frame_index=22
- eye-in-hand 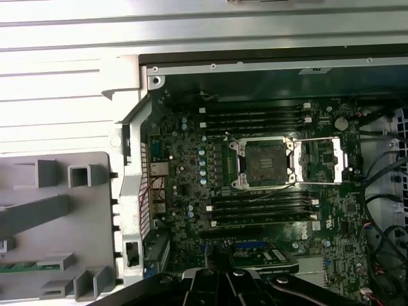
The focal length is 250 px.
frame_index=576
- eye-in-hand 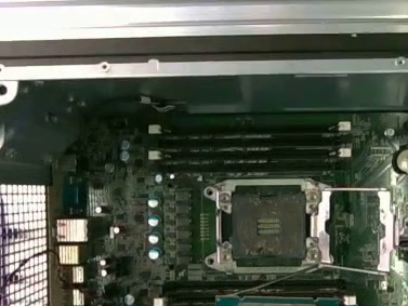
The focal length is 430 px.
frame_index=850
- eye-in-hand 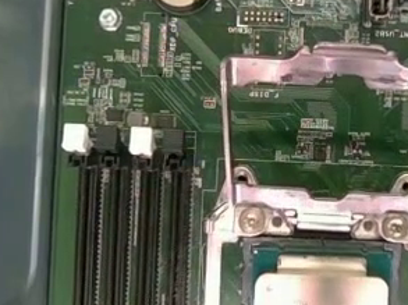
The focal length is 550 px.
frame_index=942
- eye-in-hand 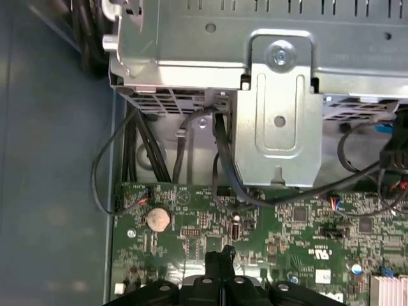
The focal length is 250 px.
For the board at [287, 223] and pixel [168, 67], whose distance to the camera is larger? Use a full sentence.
Of the board at [287, 223] and pixel [168, 67], the more distant from the viewpoint is the board at [287, 223].
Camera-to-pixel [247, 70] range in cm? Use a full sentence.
In camera coordinates, pixel [247, 70] has a depth of 14.4 cm.
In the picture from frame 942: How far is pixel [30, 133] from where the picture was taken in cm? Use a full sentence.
The distance from the camera to pixel [30, 133] is 11.2 cm.
